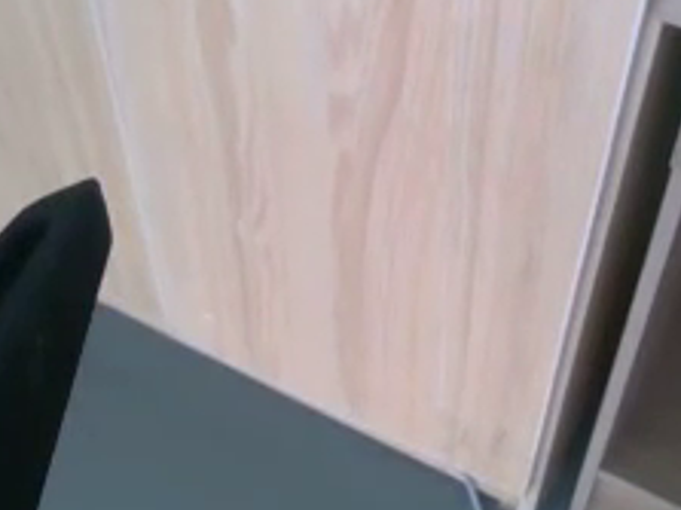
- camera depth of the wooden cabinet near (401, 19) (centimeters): 69
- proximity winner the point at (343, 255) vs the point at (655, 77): point at (655, 77)
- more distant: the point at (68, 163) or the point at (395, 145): point at (68, 163)
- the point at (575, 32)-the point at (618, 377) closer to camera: point at (575, 32)
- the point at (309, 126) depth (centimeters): 82
